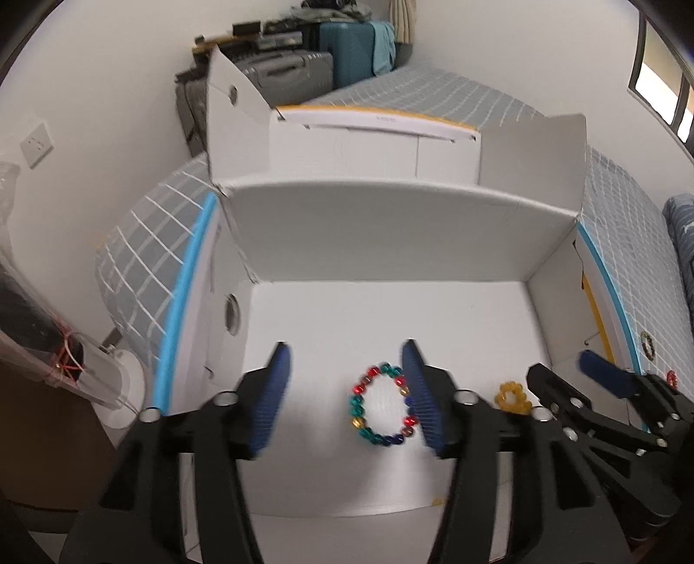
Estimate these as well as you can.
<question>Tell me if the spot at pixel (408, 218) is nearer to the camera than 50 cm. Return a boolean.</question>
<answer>true</answer>
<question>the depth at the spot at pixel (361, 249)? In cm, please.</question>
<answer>22.7 cm</answer>
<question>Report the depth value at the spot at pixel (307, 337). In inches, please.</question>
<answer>9.2 in</answer>
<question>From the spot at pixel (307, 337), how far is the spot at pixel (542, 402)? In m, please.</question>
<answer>0.192 m</answer>
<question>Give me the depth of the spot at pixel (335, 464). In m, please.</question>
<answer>0.177 m</answer>
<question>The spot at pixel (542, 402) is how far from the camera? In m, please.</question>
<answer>0.109 m</answer>
